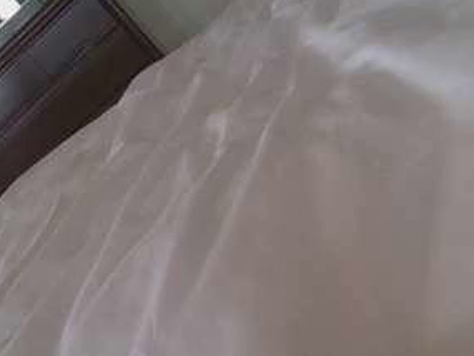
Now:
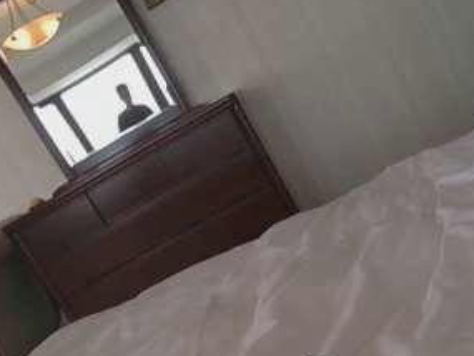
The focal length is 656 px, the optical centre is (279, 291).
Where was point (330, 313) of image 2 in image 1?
[171, 119]
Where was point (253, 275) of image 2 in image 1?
[115, 122]
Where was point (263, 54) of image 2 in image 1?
out of view
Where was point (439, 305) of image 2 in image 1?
[261, 73]
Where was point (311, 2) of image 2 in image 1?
out of view
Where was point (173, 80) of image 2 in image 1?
out of view
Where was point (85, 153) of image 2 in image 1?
out of view
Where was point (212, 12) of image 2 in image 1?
out of view
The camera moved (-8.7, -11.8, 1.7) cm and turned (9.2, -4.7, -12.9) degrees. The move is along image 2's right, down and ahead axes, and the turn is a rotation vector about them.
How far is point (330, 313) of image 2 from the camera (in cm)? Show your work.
Match in image 1: (171, 119)
Lens distortion: small
With the camera's turn undone = (171, 119) rotated by (-9.2, 4.7, 12.9) degrees = (256, 215)
Shift in y = 215 - 313 = -98 px
Pixels from centre = 215 - 291 = -76 px
Depth = (focal length * move down - pixels from centre * move ahead) / shift = (656 * (-11.8) - (-76) * 1.7) / (-98) = (-7740.8 - (-129.2)) / (-98) = -7611.6 / (-98) = 77.7 cm
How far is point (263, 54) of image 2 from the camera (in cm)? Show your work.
Match in image 1: out of view, so can't triangulate
Depth by eye: about 309.3 cm
